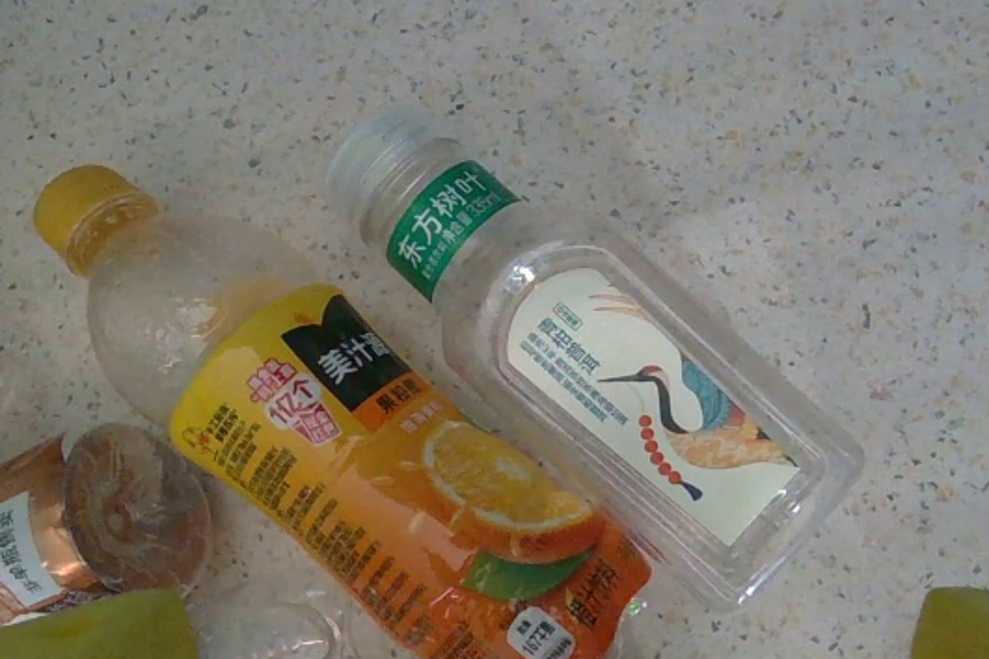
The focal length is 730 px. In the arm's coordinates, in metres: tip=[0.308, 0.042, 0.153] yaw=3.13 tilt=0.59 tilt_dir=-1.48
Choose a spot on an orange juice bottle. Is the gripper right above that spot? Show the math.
Orange juice bottle: at (485, 563)
Where the gripper would land: (572, 541)
Offset right in the image ≈ -0.021 m
Offset up in the image ≈ -0.004 m
Image right, in the arm's axes = (cos(yaw), sin(yaw)) = (cos(3.13), sin(3.13)) = (-1.000, 0.012)
Image up, in the arm's axes = (-sin(yaw), cos(yaw)) = (-0.012, -1.000)
Move = offset right × image right + offset up × image up = -0.021 × (-1.000, 0.012) + (-0.004) × (-0.012, -1.000) = (0.021, 0.004) m
Goal = tip + move = (0.308, 0.042) + (0.021, 0.004) = (0.329, 0.046) m
Distance to move = √(0.021² + 0.004²) = 0.021 m
Lined up (within 0.02 m)? 0.021 ≥ 0.02, so no
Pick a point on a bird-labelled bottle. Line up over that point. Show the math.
Bird-labelled bottle: at (617, 380)
Where the gripper would land: (572, 541)
Offset right in the image ≈ 0.012 m
Offset up in the image ≈ 0.039 m
Image right, in the arm's axes = (cos(yaw), sin(yaw)) = (cos(3.13), sin(3.13)) = (-1.000, 0.012)
Image up, in the arm's axes = (-sin(yaw), cos(yaw)) = (-0.012, -1.000)
Move = offset right × image right + offset up × image up = 0.012 × (-1.000, 0.012) + 0.039 × (-0.012, -1.000) = (-0.012, -0.039) m
Goal = tip + move = (0.308, 0.042) + (-0.012, -0.039) = (0.296, 0.003) m
Distance to move = √((-0.012)² + (-0.039)²) = 0.041 m
Already lined up (within 0.02 m)? 0.041 ≥ 0.02, so no
